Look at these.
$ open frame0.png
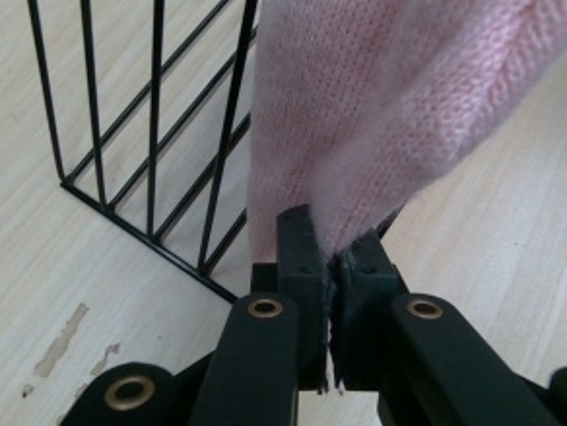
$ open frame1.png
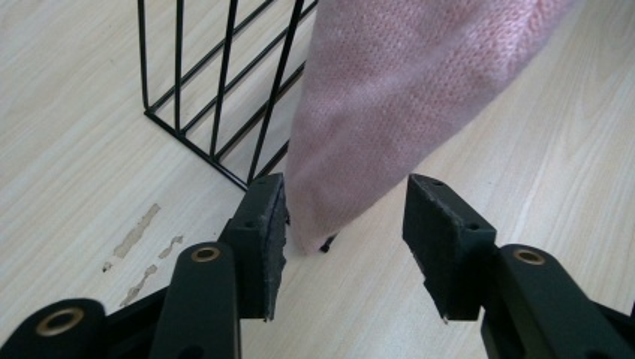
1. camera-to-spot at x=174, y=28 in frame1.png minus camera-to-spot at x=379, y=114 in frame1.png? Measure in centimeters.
By about 17.4 cm.
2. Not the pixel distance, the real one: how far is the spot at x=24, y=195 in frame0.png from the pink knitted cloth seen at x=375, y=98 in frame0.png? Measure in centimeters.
Roughly 22.3 cm in a straight line.
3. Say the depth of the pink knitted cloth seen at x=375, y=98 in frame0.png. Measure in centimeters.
About 8.4 cm.
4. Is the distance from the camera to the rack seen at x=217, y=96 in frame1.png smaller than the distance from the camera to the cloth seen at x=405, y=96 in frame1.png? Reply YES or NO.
NO
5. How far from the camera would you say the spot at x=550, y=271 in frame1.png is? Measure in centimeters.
The spot at x=550, y=271 in frame1.png sits about 6.3 cm away.
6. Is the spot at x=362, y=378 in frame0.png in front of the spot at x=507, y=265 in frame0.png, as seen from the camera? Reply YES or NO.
YES
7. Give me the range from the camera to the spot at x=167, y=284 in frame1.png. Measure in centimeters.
It's 19.7 cm away.
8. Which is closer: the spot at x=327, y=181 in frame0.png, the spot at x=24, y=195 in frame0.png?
That's the spot at x=327, y=181 in frame0.png.
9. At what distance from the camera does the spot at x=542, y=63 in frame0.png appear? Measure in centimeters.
Estimated at 6.7 cm.
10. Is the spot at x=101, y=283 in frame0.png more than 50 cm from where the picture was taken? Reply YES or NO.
NO
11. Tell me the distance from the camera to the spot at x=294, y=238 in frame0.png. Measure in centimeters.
I'd estimate 9.5 cm.
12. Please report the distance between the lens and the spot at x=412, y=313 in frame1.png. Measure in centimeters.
Close to 20.0 cm.
